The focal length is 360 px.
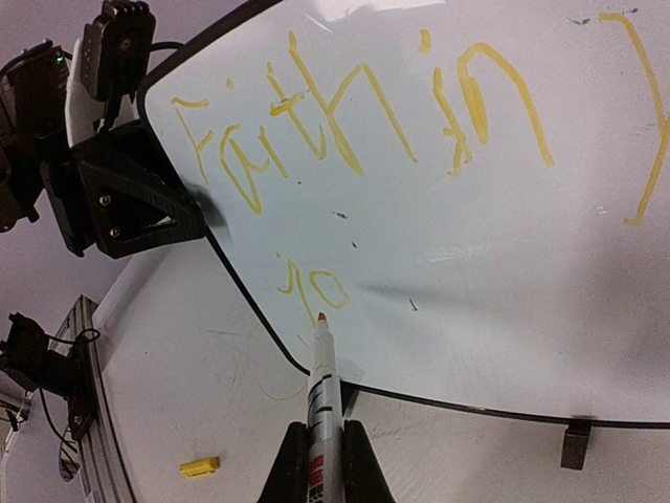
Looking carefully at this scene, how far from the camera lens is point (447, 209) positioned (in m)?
0.117

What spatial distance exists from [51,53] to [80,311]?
0.548 meters

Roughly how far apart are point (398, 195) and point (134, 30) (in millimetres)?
159

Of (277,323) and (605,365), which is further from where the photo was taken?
(277,323)

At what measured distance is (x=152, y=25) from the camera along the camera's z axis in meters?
0.153

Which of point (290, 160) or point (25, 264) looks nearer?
point (290, 160)

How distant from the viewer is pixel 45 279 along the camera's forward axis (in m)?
0.527

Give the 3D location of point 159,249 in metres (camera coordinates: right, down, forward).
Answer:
(-0.274, -0.005, 0.546)

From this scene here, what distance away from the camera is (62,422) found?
1.416 feet

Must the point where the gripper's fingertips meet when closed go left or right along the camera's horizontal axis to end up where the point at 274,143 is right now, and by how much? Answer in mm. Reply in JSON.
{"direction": "left", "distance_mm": 23}

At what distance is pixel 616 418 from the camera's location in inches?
4.98

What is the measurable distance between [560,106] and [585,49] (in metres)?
0.018

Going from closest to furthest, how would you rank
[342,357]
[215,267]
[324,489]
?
1. [324,489]
2. [342,357]
3. [215,267]

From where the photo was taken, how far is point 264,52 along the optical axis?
11.1 centimetres

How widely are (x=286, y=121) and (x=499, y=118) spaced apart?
0.074 m

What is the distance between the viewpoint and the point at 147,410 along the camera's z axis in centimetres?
35.4

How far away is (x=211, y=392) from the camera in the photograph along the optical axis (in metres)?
0.319

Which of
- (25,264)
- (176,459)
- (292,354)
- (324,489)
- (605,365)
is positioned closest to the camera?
(324,489)

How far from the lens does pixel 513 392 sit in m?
0.153

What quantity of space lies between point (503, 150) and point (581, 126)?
1.01 inches

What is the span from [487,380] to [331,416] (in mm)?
99

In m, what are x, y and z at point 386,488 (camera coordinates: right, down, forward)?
(0.013, 0.050, 0.065)

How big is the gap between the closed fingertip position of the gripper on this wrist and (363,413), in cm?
15.4

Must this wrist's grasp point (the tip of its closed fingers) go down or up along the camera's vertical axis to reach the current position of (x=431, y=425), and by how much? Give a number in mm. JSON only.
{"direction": "down", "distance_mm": 58}

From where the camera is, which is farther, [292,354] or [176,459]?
[176,459]

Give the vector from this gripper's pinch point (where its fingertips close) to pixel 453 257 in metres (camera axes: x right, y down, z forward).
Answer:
(0.044, -0.050, 0.033)

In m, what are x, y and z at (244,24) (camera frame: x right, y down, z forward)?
(-0.029, -0.080, 0.107)
